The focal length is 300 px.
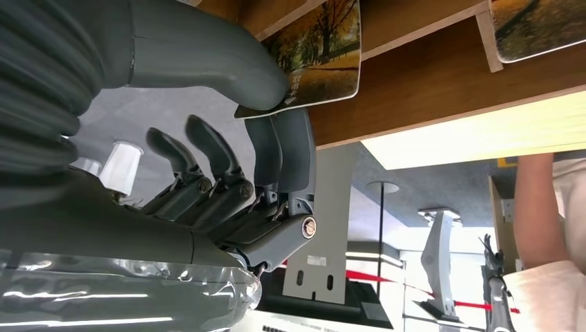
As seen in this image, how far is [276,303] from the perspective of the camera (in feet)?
2.22

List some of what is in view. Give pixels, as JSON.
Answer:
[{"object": "card", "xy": [325, 49]}]
